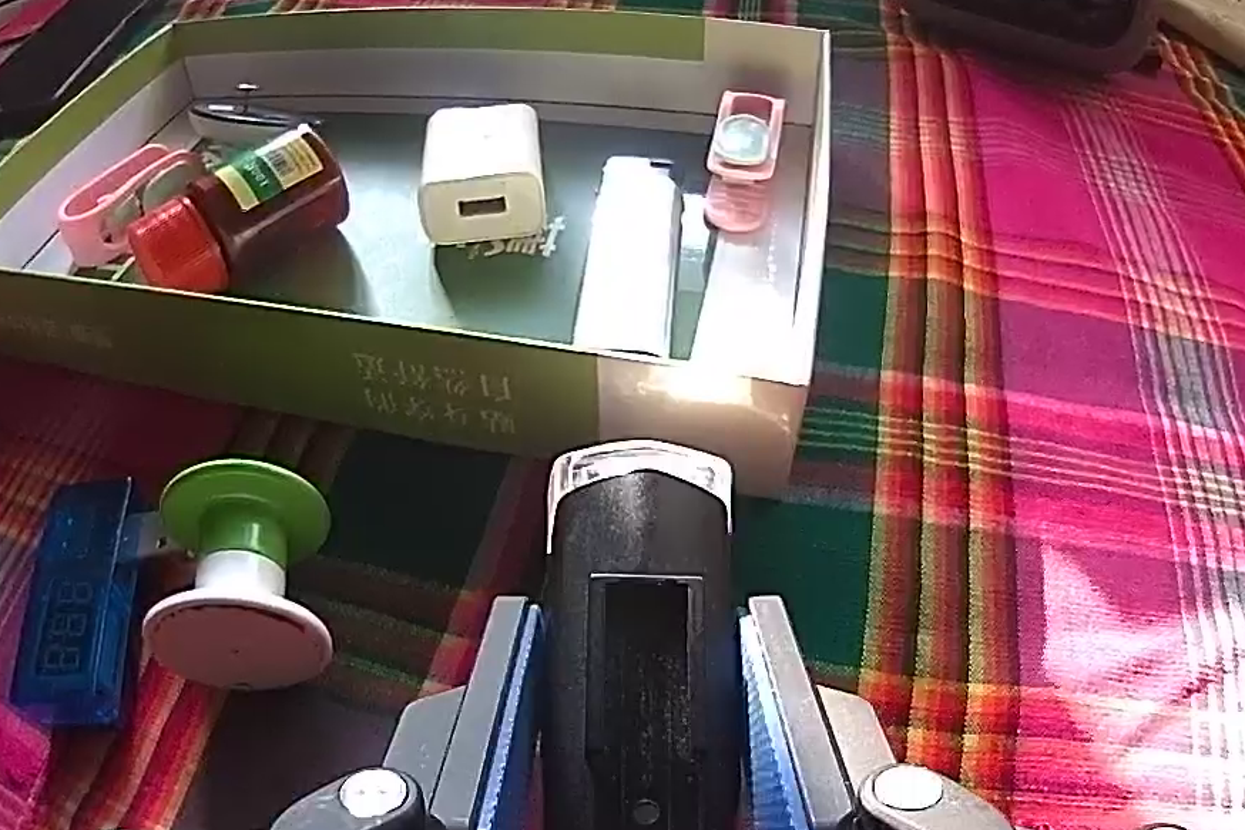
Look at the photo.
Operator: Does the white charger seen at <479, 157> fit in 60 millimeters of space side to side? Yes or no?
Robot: yes
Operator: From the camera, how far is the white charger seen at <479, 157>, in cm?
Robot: 22.4
